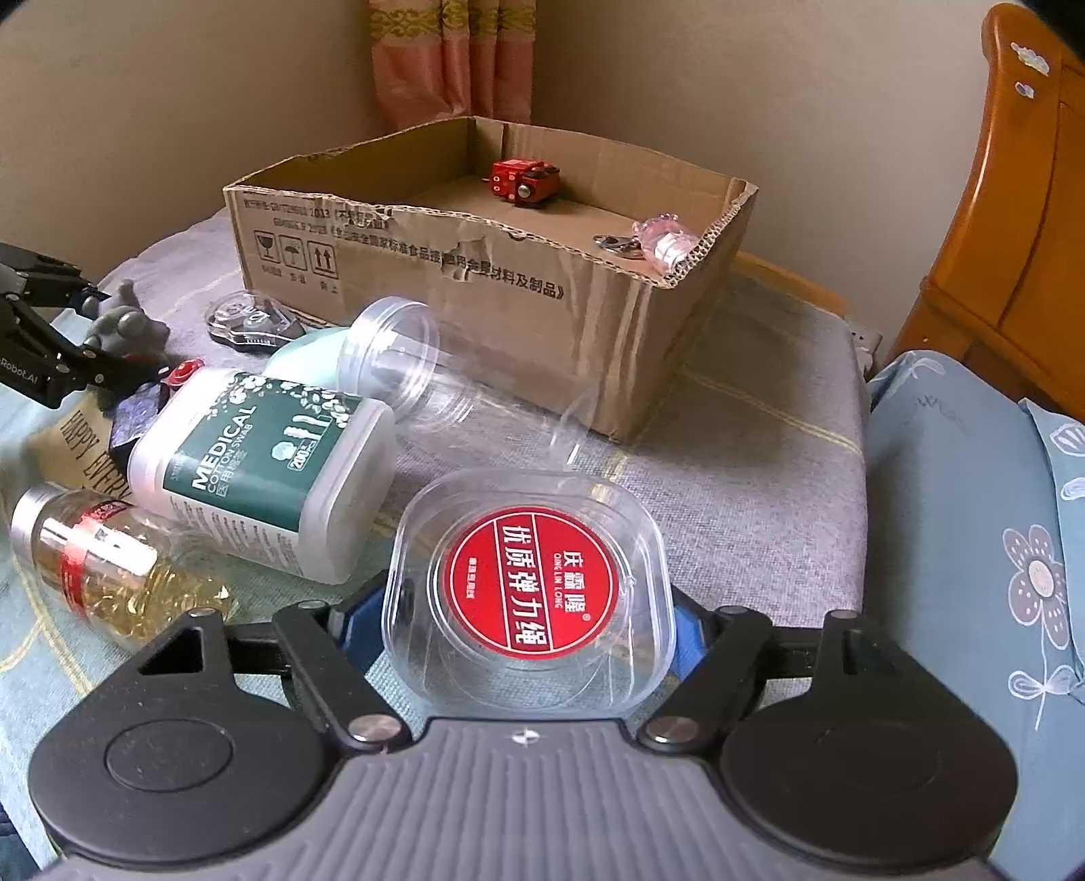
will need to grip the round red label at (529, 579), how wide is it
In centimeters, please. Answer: 4.1 centimeters
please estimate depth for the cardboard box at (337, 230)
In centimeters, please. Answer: 20.3 centimeters
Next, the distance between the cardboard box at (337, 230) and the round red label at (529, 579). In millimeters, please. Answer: 182 millimeters
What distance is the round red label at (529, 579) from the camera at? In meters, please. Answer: 0.115 meters
